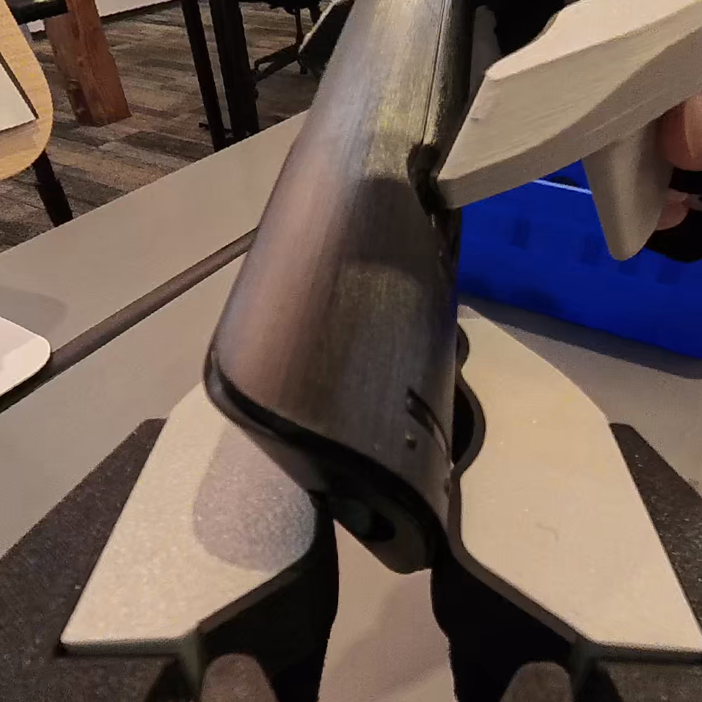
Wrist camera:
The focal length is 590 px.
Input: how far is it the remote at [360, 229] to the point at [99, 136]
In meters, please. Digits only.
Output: 3.138
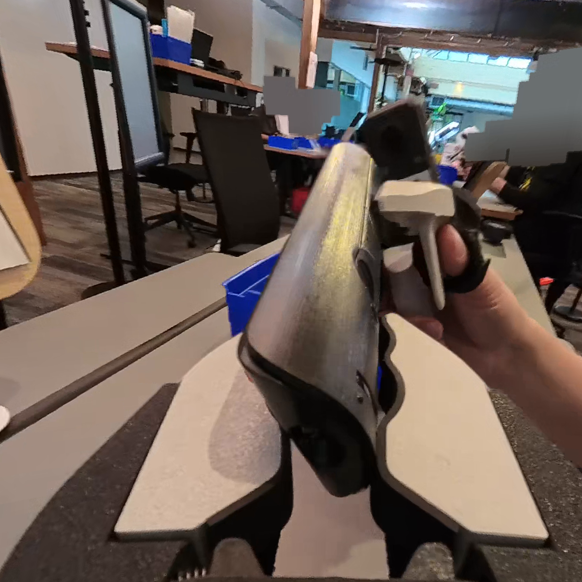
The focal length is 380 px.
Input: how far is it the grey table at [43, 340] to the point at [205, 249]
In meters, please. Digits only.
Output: 2.734
